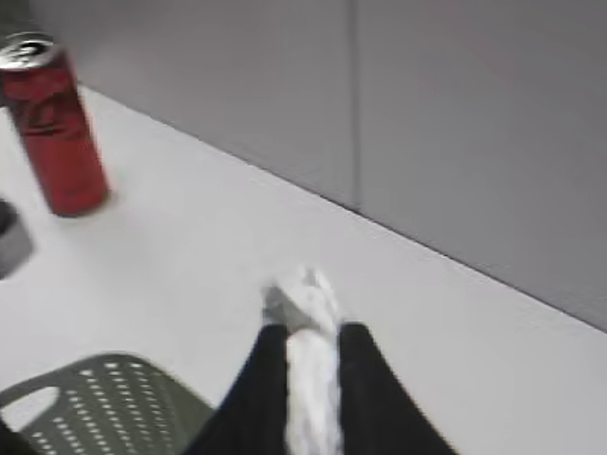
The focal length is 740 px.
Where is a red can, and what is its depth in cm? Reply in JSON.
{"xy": [32, 69], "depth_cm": 52.8}
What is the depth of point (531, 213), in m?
0.478
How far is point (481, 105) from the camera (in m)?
0.450
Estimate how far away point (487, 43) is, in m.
0.419
